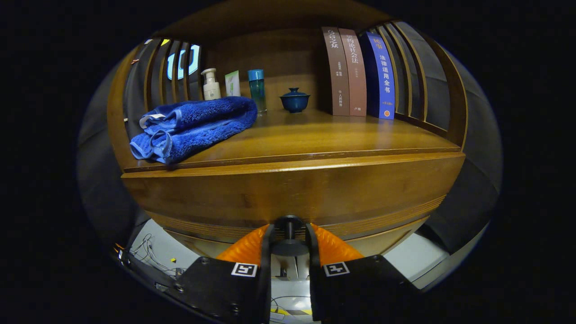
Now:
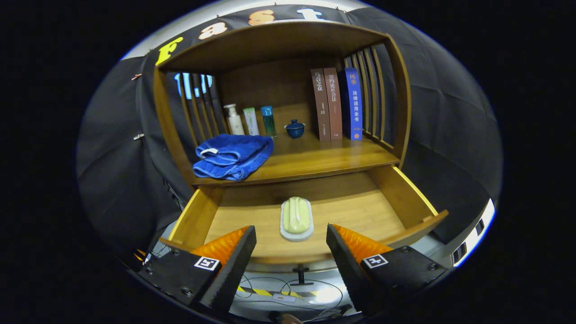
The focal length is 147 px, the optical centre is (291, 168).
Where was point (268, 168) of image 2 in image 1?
[235, 142]
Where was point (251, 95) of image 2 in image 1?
[240, 63]
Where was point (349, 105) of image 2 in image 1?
[377, 71]
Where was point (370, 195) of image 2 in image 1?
hidden
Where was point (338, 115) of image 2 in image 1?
[362, 81]
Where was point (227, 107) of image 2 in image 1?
[204, 72]
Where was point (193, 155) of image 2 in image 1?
hidden
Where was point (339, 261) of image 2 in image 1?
on the gripper
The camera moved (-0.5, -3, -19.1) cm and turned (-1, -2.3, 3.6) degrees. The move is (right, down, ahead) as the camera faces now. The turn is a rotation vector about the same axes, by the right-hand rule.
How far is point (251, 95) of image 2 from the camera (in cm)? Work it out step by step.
Same point in image 1: (240, 63)
Lens distortion: too large to triangulate
Depth by eye: about 51.1 cm
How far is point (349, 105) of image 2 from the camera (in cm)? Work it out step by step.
Same point in image 1: (377, 71)
Lens distortion: too large to triangulate
Depth by eye: about 36.9 cm
